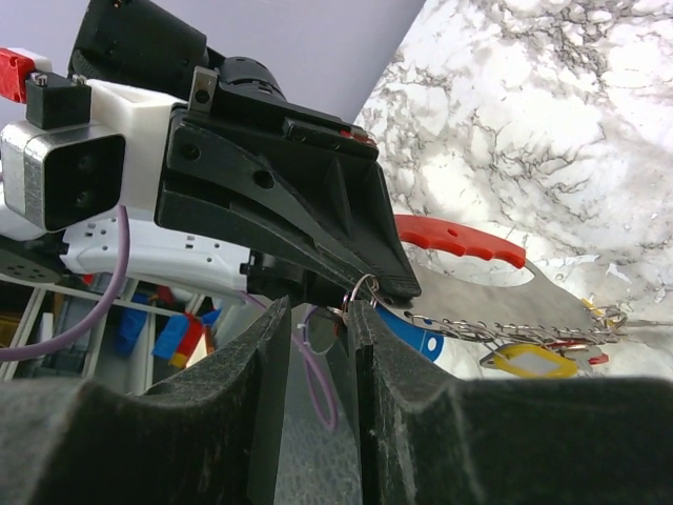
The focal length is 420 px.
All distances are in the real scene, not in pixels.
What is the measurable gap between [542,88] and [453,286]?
0.956ft

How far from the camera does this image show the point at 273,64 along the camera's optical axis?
0.64m

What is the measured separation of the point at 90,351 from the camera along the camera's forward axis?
2060 millimetres

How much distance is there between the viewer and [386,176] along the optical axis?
56.2cm

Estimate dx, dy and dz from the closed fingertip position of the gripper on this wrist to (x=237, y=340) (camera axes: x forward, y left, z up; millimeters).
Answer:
(-48, 18, -3)

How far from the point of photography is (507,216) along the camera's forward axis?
381 millimetres

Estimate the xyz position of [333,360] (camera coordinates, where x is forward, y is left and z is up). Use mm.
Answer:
(537, 6, -137)

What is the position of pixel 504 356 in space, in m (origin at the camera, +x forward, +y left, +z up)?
(0.194, -0.078, -0.048)

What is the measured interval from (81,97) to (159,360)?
7.315 feet

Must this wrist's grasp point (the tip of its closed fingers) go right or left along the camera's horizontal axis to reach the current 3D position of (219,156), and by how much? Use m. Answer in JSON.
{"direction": "left", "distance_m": 0.043}

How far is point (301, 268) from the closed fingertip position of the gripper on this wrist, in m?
0.33

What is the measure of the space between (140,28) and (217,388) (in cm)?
22.4

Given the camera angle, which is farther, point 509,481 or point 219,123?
point 219,123

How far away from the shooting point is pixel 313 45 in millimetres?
637

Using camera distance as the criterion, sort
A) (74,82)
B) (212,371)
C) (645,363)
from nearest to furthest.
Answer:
(212,371) → (74,82) → (645,363)

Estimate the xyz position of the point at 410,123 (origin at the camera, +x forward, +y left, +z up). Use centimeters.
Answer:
(55.0, -9.6, 17.4)

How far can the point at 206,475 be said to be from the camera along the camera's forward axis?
0.194 ft

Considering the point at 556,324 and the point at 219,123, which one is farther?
the point at 556,324

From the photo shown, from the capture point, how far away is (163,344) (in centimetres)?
211.7

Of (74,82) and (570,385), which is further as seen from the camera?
(74,82)

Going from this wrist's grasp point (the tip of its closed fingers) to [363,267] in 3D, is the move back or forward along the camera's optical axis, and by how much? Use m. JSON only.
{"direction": "forward", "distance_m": 0.022}

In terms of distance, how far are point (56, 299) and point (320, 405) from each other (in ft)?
7.32

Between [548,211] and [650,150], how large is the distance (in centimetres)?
8.1

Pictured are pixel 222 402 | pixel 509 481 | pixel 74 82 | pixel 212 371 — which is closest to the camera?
pixel 509 481

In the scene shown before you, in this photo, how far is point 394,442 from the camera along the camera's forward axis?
52 mm

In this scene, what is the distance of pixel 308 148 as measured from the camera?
0.644 feet

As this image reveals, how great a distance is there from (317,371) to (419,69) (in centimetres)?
43.5
